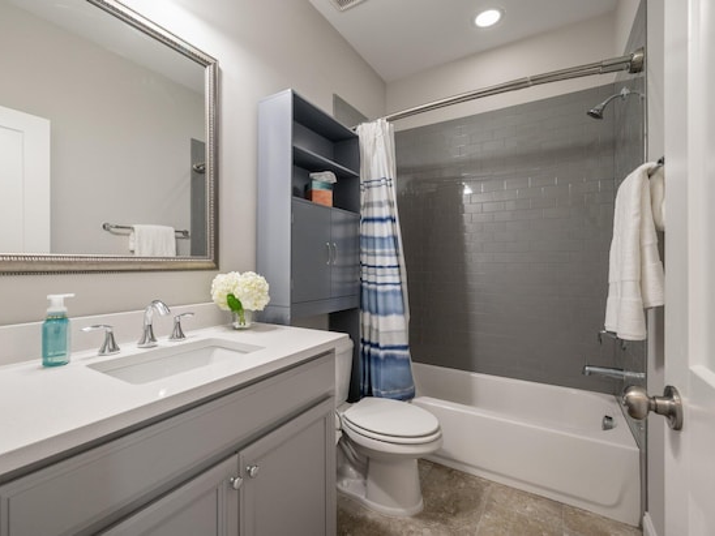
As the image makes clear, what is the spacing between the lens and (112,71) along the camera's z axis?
109 centimetres

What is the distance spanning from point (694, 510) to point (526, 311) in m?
2.01

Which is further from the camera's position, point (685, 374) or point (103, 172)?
point (103, 172)

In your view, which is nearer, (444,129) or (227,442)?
(227,442)

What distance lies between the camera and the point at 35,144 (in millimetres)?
904

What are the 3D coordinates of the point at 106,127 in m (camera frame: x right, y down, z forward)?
(-0.83, -0.46, 1.07)

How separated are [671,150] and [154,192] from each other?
142 centimetres

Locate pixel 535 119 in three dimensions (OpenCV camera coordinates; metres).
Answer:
(1.20, -1.01, 2.39)

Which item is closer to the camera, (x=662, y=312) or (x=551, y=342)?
(x=662, y=312)

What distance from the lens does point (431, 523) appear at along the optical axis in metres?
1.55

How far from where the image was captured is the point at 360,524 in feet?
4.99

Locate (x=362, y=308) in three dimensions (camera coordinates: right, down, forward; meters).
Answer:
(0.02, 0.25, 2.07)

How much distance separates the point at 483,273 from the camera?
8.36 ft

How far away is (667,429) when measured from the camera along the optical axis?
634mm

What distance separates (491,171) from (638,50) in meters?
1.01

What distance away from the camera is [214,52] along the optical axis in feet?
4.60

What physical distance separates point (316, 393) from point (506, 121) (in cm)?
231

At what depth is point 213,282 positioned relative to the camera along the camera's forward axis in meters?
1.35

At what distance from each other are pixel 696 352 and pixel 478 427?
1.53m

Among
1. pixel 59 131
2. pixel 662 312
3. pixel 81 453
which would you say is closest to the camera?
pixel 81 453

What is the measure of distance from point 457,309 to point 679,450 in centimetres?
208

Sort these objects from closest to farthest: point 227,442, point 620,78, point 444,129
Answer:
1. point 227,442
2. point 620,78
3. point 444,129

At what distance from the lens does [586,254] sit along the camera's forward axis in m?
2.25
